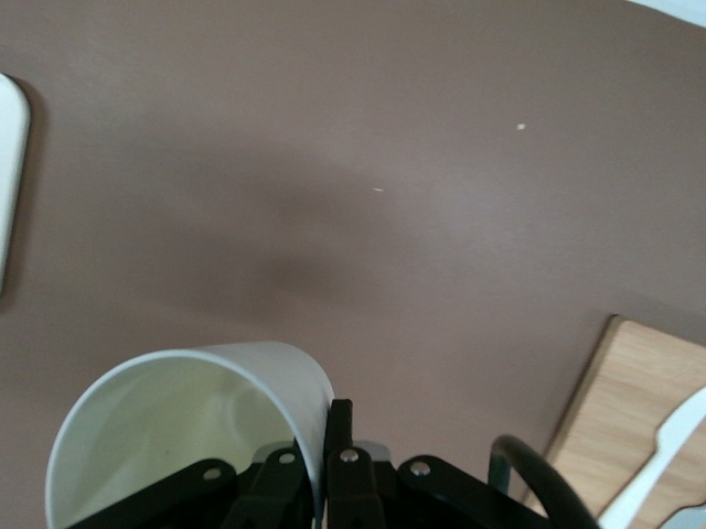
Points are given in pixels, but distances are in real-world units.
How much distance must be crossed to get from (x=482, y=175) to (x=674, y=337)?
20.9cm

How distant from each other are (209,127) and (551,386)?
1.222 ft

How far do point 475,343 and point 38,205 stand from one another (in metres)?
0.408

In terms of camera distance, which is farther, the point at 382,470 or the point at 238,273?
the point at 238,273

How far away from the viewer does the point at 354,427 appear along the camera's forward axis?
39.1cm

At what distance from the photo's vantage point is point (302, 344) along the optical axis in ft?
1.255

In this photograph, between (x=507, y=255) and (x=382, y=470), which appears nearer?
(x=382, y=470)

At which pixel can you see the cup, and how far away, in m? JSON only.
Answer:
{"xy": [189, 430], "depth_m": 0.174}

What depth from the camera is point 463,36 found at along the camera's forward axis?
33.9 centimetres

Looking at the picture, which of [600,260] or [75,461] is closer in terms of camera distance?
[75,461]

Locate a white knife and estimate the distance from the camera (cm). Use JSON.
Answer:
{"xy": [662, 453], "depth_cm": 36.4}

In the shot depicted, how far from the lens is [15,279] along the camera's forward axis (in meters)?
0.389

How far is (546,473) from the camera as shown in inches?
4.06

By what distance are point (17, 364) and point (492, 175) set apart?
1.538 feet

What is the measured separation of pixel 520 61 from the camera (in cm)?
33.9

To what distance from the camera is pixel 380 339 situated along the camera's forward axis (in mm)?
378

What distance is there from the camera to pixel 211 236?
37.3cm

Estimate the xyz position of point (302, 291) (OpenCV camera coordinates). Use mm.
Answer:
(-46, 22, 376)

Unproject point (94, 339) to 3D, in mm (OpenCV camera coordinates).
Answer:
(-243, 69, 393)
